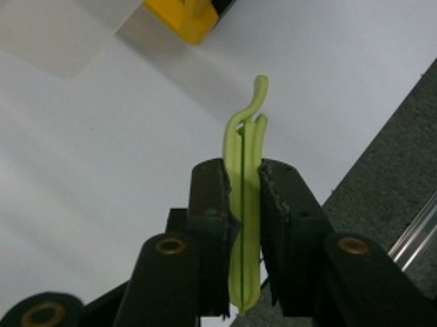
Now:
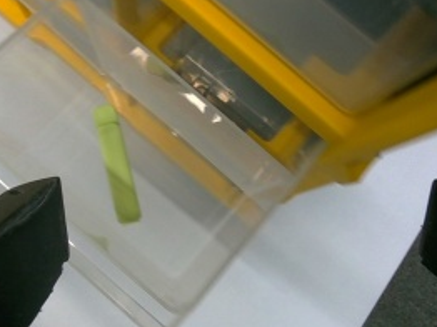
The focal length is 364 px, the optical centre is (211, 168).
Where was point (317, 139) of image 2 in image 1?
out of view
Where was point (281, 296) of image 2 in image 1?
hidden
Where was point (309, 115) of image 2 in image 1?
out of view
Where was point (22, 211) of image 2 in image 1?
on the gripper
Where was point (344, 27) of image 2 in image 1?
out of view
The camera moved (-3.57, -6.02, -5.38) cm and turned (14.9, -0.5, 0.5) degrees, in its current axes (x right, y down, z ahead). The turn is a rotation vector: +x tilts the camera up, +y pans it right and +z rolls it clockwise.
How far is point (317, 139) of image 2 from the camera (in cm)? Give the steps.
In image 1: out of view, so can't triangulate
Depth: about 15.0 cm
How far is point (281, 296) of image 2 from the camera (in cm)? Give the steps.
In image 1: hidden, so can't triangulate
Depth: about 32.8 cm
